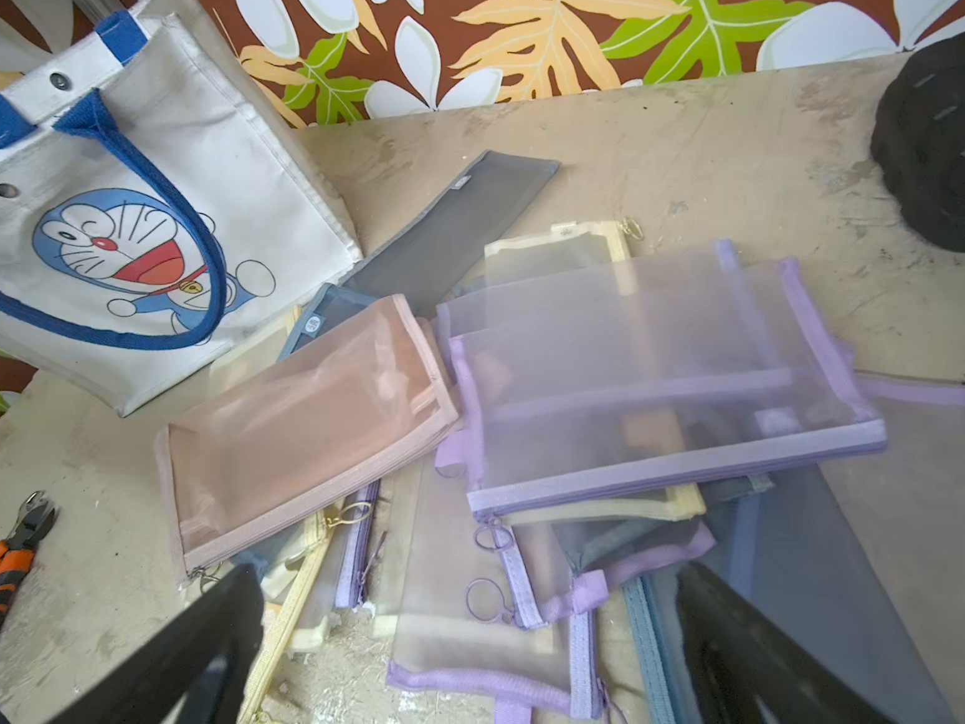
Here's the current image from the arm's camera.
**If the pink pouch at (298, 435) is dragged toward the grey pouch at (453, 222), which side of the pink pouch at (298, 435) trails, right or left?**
left

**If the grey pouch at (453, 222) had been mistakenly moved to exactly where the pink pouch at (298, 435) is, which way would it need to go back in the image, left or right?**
right

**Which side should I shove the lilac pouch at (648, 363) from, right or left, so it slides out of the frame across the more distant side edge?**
right

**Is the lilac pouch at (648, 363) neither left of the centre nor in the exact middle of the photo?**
yes

